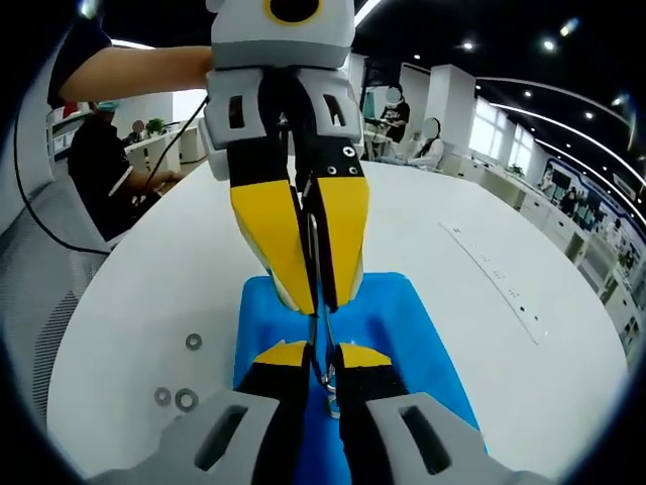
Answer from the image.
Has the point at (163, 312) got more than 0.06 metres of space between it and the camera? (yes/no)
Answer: yes
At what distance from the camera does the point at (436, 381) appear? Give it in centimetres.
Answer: 10.1 centimetres
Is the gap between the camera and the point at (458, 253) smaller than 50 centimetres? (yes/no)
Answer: yes
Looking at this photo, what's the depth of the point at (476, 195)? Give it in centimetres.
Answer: 62.6 centimetres
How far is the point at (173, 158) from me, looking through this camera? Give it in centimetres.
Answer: 254.2 centimetres
